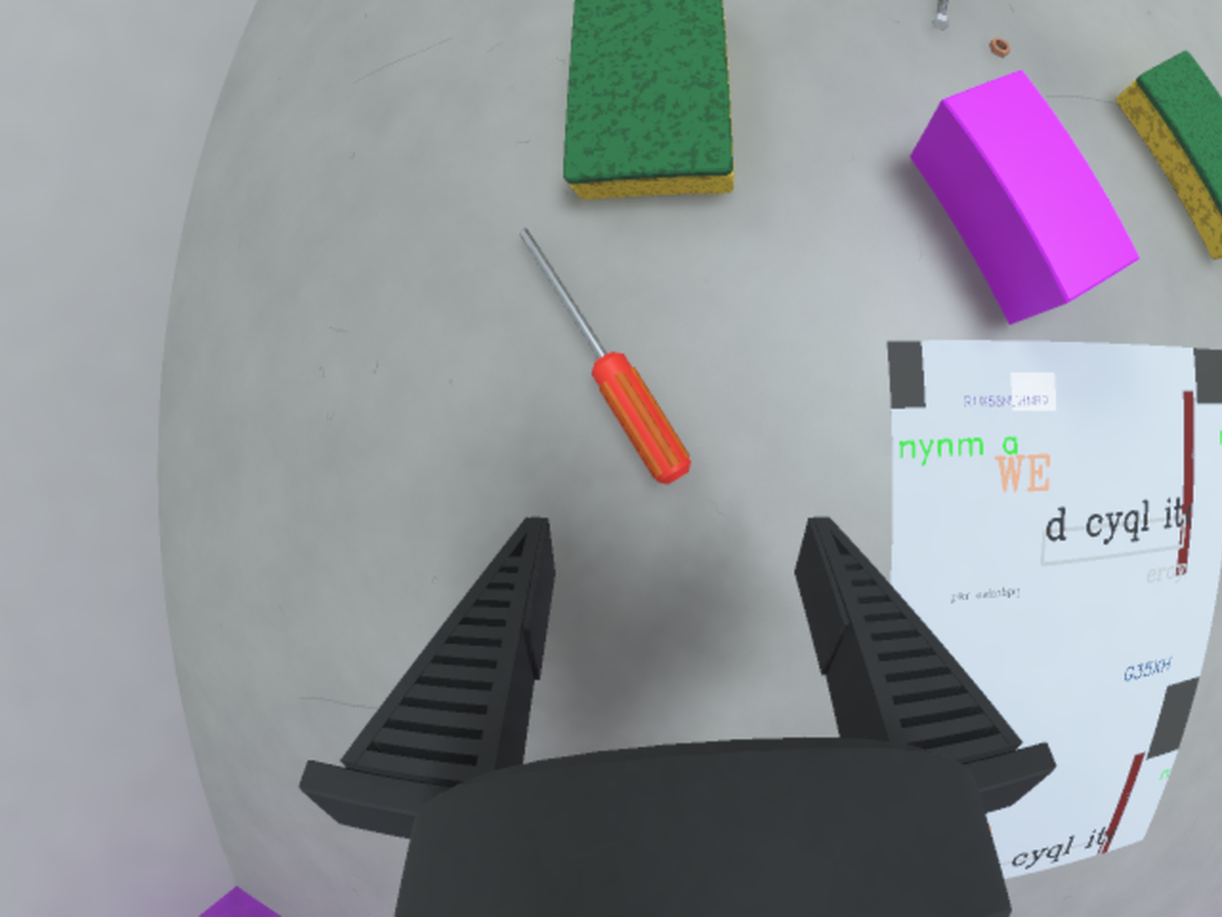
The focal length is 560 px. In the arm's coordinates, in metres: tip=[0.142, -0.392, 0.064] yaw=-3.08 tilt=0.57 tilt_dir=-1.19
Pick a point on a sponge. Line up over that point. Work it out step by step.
Sponge: at (648, 100)
Spot straight below the gripper: (709, 491)
Offset right in the picture ~ -0.020 m
Offset up in the picture ~ 0.165 m
Picture right, in the arm's axes = (cos(yaw), sin(yaw)) = (cos(-3.08), sin(-3.08)) = (-0.998, -0.062)
Picture up, in the arm's axes = (-sin(yaw), cos(yaw)) = (0.062, -0.998)
Move = offset right * picture right + offset up * picture up = -0.020 * (-0.998, -0.062) + 0.165 * (0.062, -0.998) = (0.030, -0.163) m
Goal = tip + move = (0.142, -0.392) + (0.030, -0.163) = (0.172, -0.555) m
Length of the move = sqrt(0.030**2 + (-0.163)**2) = 0.166 m
Already lined up (within 0.02 m)? 0.166 >= 0.02, so no
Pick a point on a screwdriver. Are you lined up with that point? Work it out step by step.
Screwdriver: at (625, 392)
Spot straight below the gripper: (709, 491)
Offset right in the picture ~ -0.033 m
Offset up in the picture ~ 0.040 m
Picture right, in the arm's axes = (cos(yaw), sin(yaw)) = (cos(-3.08), sin(-3.08)) = (-0.998, -0.062)
Picture up, in the arm's axes = (-sin(yaw), cos(yaw)) = (0.062, -0.998)
Move = offset right * picture right + offset up * picture up = -0.033 * (-0.998, -0.062) + 0.040 * (0.062, -0.998) = (0.035, -0.038) m
Goal = tip + move = (0.142, -0.392) + (0.035, -0.038) = (0.177, -0.430) m
Length of the move = sqrt(0.035**2 + (-0.038)**2) = 0.052 m
Lined up (within 0.02 m)? 0.052 >= 0.02, so no
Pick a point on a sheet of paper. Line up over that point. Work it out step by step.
Sheet of paper: at (1066, 558)
Spot straight below the gripper: (709, 491)
Offset right in the picture ~ 0.171 m
Offset up in the picture ~ -0.030 m
Picture right, in the arm's axes = (cos(yaw), sin(yaw)) = (cos(-3.08), sin(-3.08)) = (-0.998, -0.062)
Picture up, in the arm's axes = (-sin(yaw), cos(yaw)) = (0.062, -0.998)
Move = offset right * picture right + offset up * picture up = 0.171 * (-0.998, -0.062) + (-0.030) * (0.062, -0.998) = (-0.173, 0.019) m
Goal = tip + move = (0.142, -0.392) + (-0.173, 0.019) = (-0.031, -0.373) m
Length of the move = sqrt((-0.173)**2 + 0.019**2) = 0.174 m
Already lined up (within 0.02 m)? 0.174 >= 0.02, so no
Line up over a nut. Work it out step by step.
Nut: at (997, 50)
Spot straight below the gripper: (709, 491)
Offset right in the picture ~ 0.155 m
Offset up in the picture ~ 0.218 m
Picture right, in the arm's axes = (cos(yaw), sin(yaw)) = (cos(-3.08), sin(-3.08)) = (-0.998, -0.062)
Picture up, in the arm's axes = (-sin(yaw), cos(yaw)) = (0.062, -0.998)
Move = offset right * picture right + offset up * picture up = 0.155 * (-0.998, -0.062) + 0.218 * (0.062, -0.998) = (-0.141, -0.227) m
Goal = tip + move = (0.142, -0.392) + (-0.141, -0.227) = (0.001, -0.619) m
Length of the move = sqrt((-0.141)**2 + (-0.227)**2) = 0.267 m
Already lined up (within 0.02 m)? 0.267 >= 0.02, so no
